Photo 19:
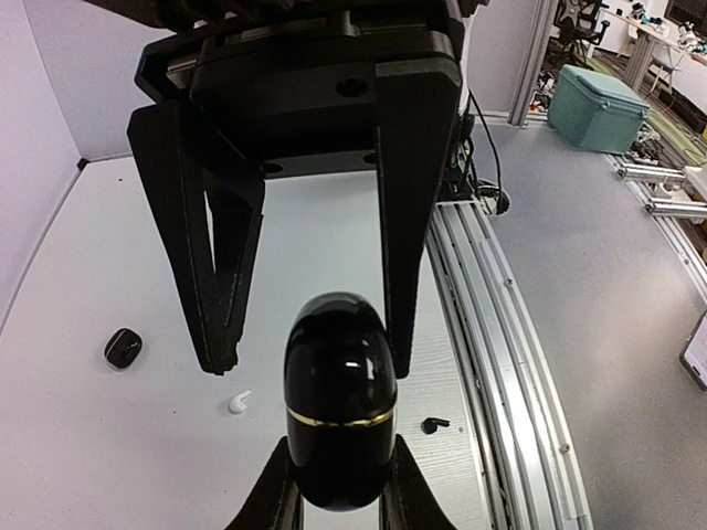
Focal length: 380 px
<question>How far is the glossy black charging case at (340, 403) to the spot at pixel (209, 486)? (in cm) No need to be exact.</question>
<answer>38</answer>
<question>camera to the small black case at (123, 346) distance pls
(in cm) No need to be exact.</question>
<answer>42</answer>
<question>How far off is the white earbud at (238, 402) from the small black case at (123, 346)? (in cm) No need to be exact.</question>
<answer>17</answer>
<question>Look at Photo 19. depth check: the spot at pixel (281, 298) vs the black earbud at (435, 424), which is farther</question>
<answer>spot at pixel (281, 298)</answer>
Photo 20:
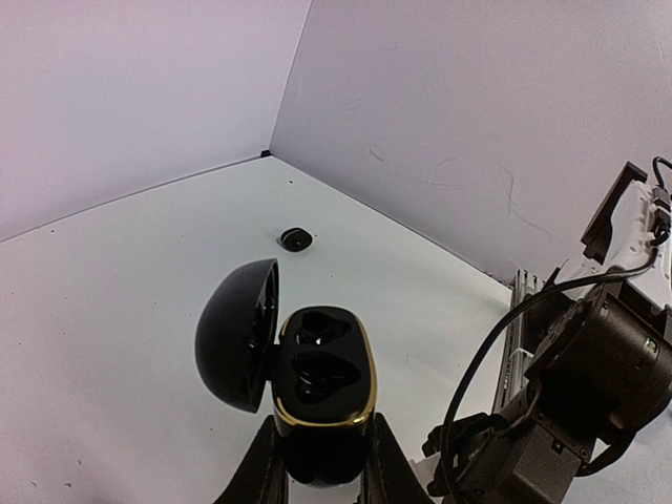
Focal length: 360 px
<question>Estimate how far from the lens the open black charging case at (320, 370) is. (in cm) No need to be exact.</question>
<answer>8</answer>
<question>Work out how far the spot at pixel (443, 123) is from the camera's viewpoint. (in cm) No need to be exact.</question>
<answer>75</answer>
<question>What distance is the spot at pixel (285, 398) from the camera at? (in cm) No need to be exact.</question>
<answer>7</answer>
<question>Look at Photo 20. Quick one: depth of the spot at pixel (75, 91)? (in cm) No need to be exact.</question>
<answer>42</answer>
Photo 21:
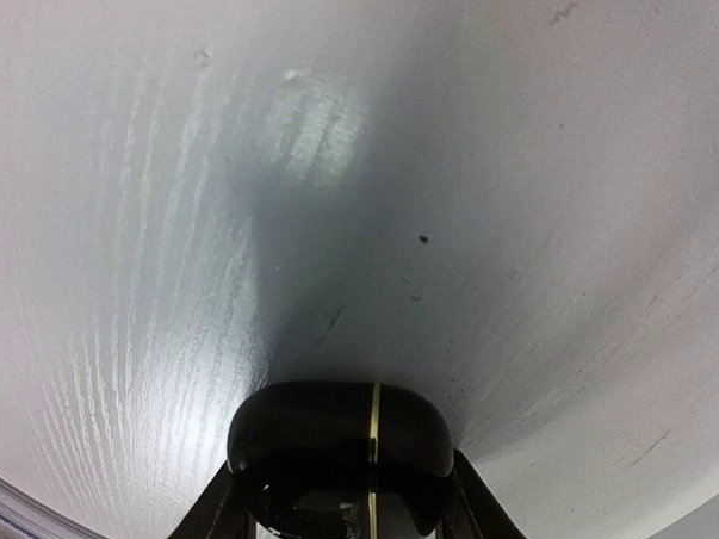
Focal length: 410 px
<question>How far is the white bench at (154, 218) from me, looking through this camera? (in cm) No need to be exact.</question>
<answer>6</answer>
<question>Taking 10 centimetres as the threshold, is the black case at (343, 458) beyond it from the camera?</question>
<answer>no</answer>
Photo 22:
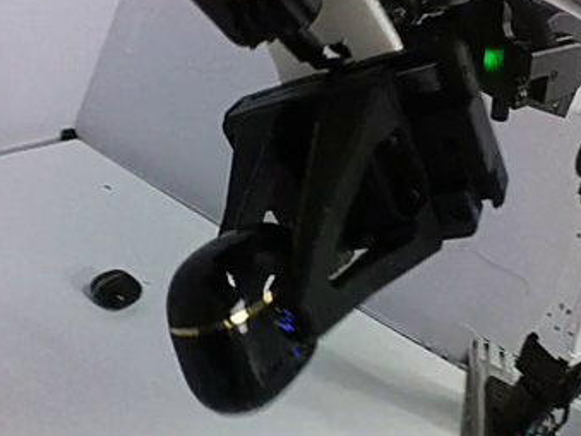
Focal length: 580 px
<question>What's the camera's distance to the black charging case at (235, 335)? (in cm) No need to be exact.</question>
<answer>15</answer>
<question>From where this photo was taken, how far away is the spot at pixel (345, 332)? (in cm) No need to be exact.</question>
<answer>75</answer>
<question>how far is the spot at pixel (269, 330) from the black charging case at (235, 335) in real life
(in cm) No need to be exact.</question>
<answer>1</answer>
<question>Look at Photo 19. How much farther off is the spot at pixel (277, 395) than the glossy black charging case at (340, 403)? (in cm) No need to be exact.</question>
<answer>35</answer>
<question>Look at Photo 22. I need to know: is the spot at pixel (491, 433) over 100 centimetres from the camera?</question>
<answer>no</answer>
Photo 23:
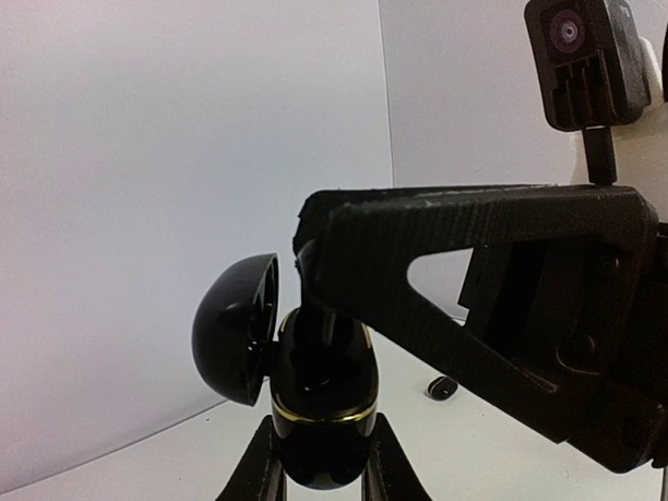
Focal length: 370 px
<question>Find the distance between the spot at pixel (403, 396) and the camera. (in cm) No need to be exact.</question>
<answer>63</answer>
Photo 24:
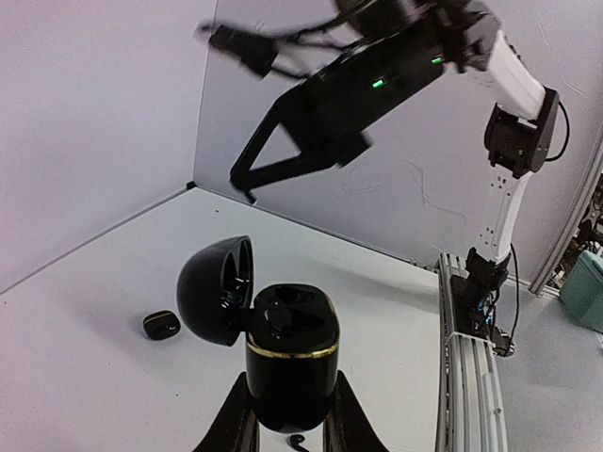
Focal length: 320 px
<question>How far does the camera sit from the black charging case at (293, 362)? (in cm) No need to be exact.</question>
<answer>6</answer>
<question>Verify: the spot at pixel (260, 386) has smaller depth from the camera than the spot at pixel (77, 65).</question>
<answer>yes</answer>
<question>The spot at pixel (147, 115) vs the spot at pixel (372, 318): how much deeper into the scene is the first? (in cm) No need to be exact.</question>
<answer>10</answer>
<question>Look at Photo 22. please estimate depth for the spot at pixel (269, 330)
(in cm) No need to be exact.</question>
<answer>16</answer>
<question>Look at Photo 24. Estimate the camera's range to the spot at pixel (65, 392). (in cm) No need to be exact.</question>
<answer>30</answer>
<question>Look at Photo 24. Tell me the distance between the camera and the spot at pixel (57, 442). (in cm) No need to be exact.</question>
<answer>24</answer>
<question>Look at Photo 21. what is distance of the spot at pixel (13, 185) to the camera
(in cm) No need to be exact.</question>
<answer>6</answer>
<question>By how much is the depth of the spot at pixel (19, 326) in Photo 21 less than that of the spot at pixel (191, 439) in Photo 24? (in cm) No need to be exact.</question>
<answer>22</answer>
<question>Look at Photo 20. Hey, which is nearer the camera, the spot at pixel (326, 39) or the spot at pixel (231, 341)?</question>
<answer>spot at pixel (231, 341)</answer>
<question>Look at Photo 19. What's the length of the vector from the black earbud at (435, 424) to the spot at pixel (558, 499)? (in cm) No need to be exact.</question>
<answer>17</answer>
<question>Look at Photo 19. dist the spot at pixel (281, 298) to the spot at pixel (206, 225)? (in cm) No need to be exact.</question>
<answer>40</answer>
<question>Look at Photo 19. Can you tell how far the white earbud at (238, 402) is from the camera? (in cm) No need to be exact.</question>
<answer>40</answer>
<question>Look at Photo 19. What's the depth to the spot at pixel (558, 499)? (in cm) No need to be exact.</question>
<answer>31</answer>
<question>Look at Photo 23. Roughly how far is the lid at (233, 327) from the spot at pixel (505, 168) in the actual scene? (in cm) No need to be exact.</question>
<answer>83</answer>
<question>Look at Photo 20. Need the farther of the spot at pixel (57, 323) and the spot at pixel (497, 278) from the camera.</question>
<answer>spot at pixel (497, 278)</answer>
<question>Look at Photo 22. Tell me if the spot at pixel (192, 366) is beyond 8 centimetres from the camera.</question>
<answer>yes</answer>
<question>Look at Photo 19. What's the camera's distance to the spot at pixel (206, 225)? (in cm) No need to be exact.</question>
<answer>11</answer>
